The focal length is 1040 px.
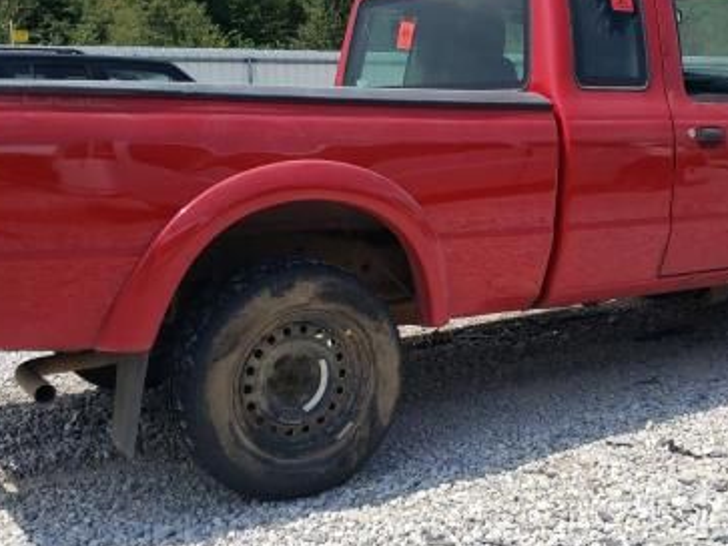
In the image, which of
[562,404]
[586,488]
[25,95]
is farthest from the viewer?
[562,404]

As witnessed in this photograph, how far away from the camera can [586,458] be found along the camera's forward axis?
416cm

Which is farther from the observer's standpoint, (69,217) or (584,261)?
(584,261)

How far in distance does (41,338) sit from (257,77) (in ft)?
67.5

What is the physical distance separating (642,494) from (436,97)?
5.50 ft

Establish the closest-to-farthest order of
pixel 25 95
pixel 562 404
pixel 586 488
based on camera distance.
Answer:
pixel 25 95
pixel 586 488
pixel 562 404

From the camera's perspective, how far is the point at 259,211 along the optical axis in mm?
3678

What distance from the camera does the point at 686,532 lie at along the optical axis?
3433mm

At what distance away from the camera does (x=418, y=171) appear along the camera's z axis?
3921 millimetres

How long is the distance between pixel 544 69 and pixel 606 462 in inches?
65.0

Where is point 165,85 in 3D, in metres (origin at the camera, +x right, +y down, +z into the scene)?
(-0.65, -0.62, 3.47)

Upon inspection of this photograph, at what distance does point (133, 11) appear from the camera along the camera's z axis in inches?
1683

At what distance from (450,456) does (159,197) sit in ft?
5.41

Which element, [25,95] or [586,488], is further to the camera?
[586,488]

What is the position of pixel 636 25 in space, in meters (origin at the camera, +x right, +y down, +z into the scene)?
(1.22, -1.11, 4.61)

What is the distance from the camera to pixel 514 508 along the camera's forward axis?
3.67m

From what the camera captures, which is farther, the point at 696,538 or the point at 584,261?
the point at 584,261

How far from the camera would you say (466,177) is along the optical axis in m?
4.03

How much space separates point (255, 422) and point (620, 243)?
1.83 meters

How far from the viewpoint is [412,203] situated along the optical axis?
388 cm

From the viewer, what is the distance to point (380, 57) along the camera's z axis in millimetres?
5371

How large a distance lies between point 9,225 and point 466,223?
1699 millimetres

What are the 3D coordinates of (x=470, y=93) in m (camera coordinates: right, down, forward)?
(0.42, -0.70, 4.07)
